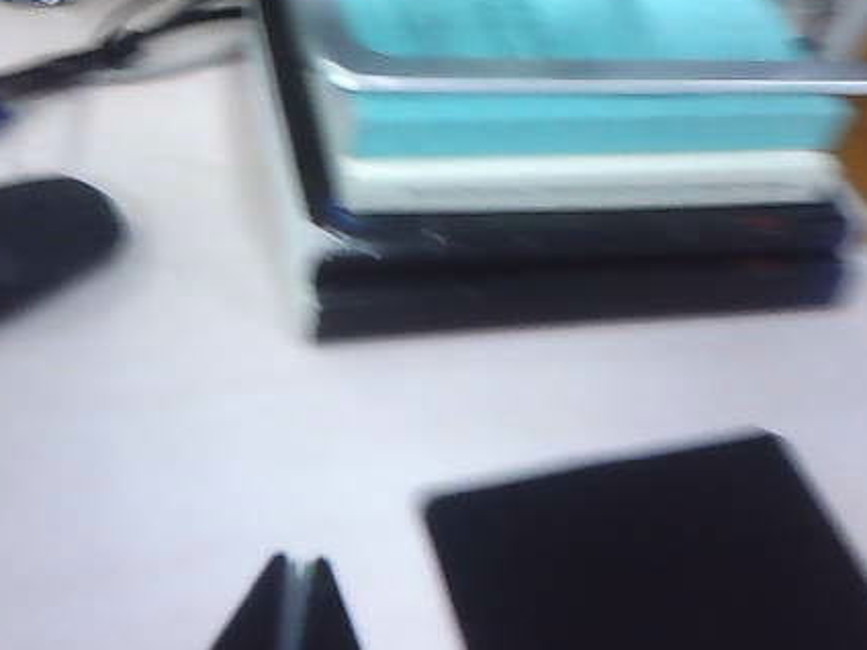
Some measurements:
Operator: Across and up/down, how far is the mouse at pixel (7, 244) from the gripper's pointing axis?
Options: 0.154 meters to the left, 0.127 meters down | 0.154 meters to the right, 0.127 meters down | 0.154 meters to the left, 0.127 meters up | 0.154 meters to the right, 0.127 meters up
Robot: 0.154 meters to the left, 0.127 meters down
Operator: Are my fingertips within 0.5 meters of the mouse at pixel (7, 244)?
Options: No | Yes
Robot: Yes
